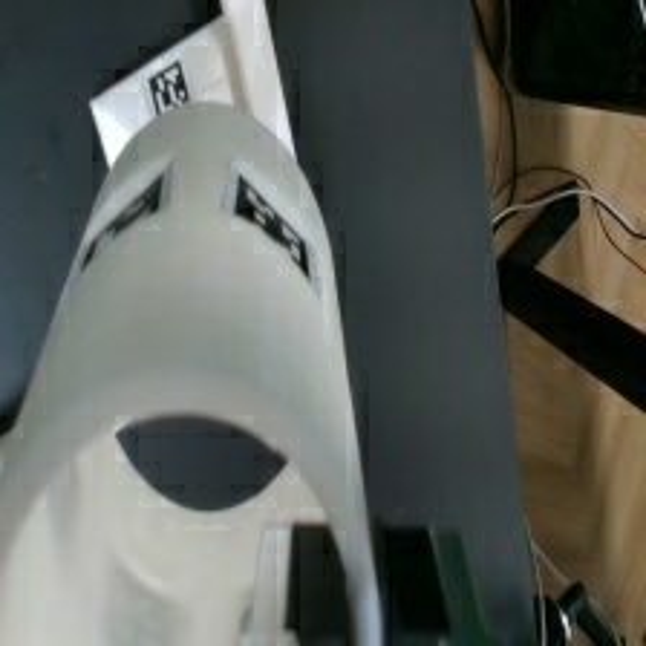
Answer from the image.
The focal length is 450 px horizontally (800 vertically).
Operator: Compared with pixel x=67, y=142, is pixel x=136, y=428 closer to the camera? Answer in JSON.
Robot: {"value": false}
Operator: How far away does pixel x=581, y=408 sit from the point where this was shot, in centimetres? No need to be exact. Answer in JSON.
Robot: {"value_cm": 157}
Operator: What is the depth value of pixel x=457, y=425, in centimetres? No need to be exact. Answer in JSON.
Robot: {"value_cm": 42}
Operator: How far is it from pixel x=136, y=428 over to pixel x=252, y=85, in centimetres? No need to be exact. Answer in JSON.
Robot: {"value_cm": 16}
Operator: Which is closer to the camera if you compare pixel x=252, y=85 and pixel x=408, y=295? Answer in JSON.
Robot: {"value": "pixel x=252, y=85"}
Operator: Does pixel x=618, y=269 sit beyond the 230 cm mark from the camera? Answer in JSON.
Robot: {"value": false}
